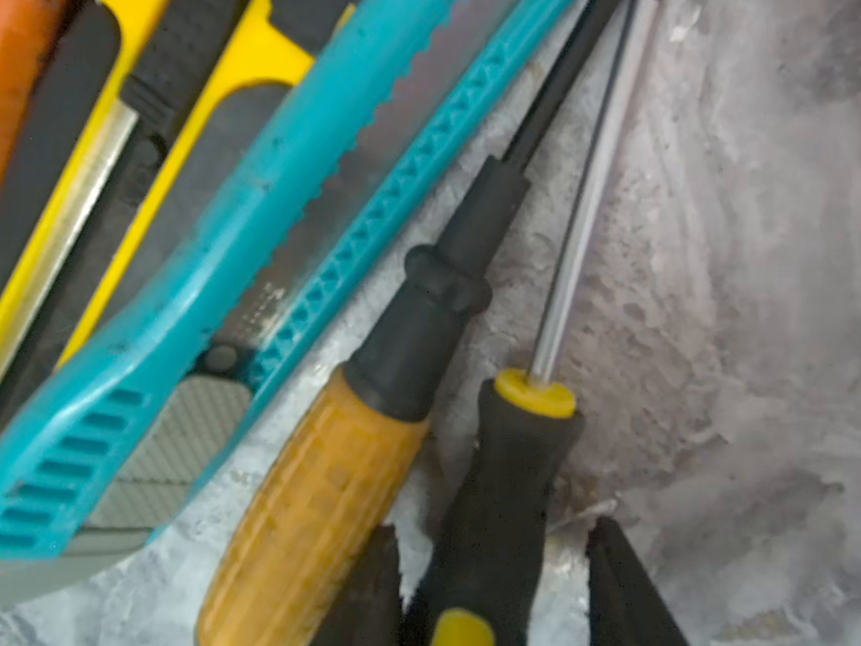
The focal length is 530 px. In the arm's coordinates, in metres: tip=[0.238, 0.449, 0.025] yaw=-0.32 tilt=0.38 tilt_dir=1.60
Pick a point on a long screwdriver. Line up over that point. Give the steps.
Long screwdriver: at (321, 503)
Spot straight below the gripper: (477, 555)
Gap right in the picture ≈ -0.024 m
Gap up in the picture ≈ 0.012 m
Picture right, in the arm's axes = (cos(yaw), sin(yaw)) = (cos(-0.32), sin(-0.32)) = (0.949, -0.315)
Picture up, in the arm's axes = (-sin(yaw), cos(yaw)) = (0.315, 0.949)
Move = gap right * picture right + gap up * picture up = -0.024 * (0.949, -0.315) + 0.012 * (0.315, 0.949) = (-0.019, 0.019) m
New position = tip + move = (0.238, 0.449) + (-0.019, 0.019) = (0.219, 0.468) m
Distance to move = sqrt((-0.019)^2 + 0.019^2) = 0.027 m
Lined up before moving (within 0.02 m)? 0.027 >= 0.02, so no
